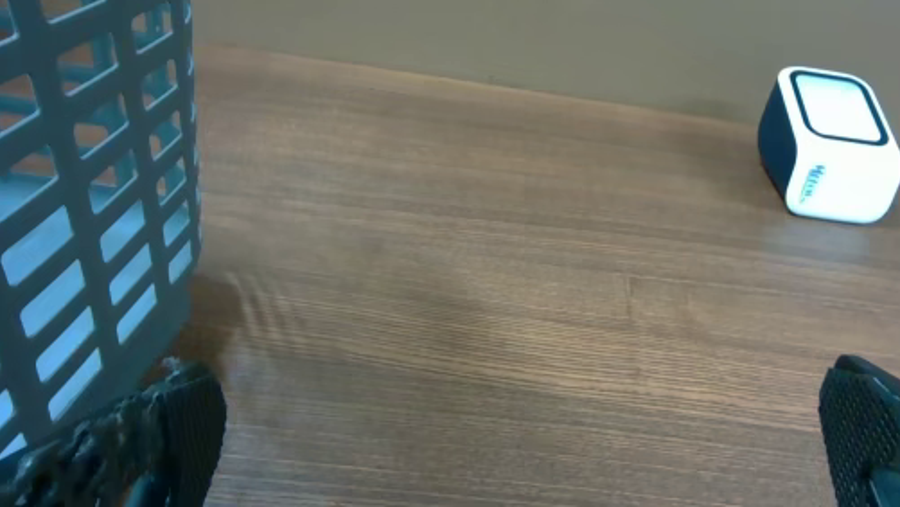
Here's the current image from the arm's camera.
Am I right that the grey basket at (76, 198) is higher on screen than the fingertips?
Yes.
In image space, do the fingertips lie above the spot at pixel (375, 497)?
Yes.
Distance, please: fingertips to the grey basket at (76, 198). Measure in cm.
17.5 cm.
